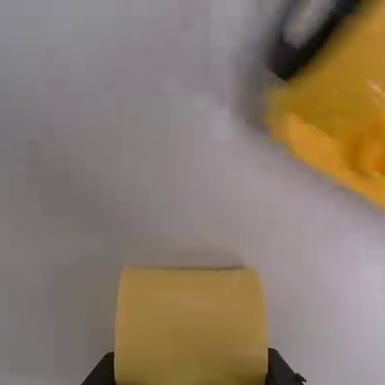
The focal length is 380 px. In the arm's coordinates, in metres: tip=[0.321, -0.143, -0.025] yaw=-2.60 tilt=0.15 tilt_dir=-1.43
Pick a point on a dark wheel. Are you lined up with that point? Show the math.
Dark wheel: pixel (310, 35)
Going straight down, the gripper lands at: (189, 373)
Offset right in the image ≈ 0.020 m
Offset up in the image ≈ 0.074 m
Image right, in the arm's axes = (cos(yaw), sin(yaw)) = (cos(-2.60), sin(-2.60)) = (-0.857, -0.516)
Image up, in the arm's axes = (-sin(yaw), cos(yaw)) = (0.516, -0.857)
Move = offset right * image right + offset up * image up = 0.020 * (-0.857, -0.516) + 0.074 * (0.516, -0.857) = (0.021, -0.074) m
New position = tip + move = (0.321, -0.143) + (0.021, -0.074) = (0.342, -0.217) m
Length of the move = sqrt(0.021^2 + (-0.074)^2) = 0.077 m
Lined up (within 0.02 m)? 0.077 >= 0.02, so no
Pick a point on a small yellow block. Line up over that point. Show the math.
Small yellow block: pixel (189, 330)
Going straight down, the gripper lands at: (189, 373)
Offset right in the image ≈ -0.001 m
Offset up in the image ≈ 0.022 m
Image right, in the arm's axes = (cos(yaw), sin(yaw)) = (cos(-2.60), sin(-2.60)) = (-0.857, -0.516)
Image up, in the arm's axes = (-sin(yaw), cos(yaw)) = (0.516, -0.857)
Move = offset right * image right + offset up * image up = -0.001 * (-0.857, -0.516) + 0.022 * (0.516, -0.857) = (0.012, -0.018) m
New position = tip + move = (0.321, -0.143) + (0.012, -0.018) = (0.333, -0.161) m
Length of the move = sqrt(0.012^2 + (-0.018)^2) = 0.022 m
Lined up before the move (within 0.02 m)? 0.022 >= 0.02, so no
